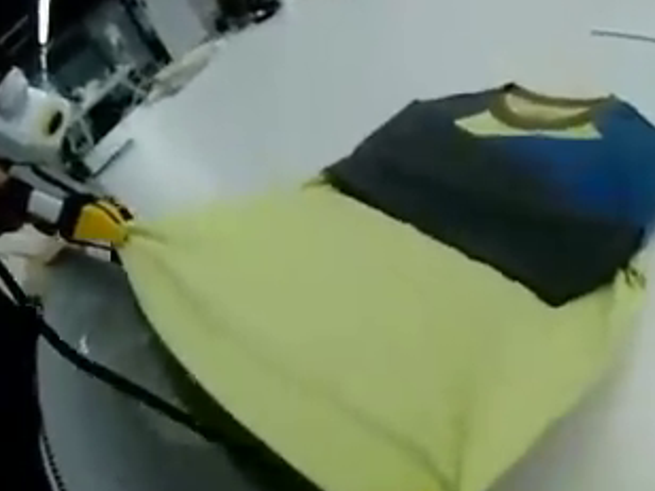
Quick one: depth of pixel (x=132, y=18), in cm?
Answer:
Close to 563.9 cm.
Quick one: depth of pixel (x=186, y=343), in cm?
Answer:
Close to 25.2 cm.
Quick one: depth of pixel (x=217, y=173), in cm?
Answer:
Close to 67.5 cm.
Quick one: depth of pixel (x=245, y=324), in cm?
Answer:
Close to 24.8 cm.
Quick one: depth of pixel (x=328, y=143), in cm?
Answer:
Close to 55.9 cm.
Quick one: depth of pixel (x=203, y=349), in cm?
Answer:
Close to 24.3 cm.
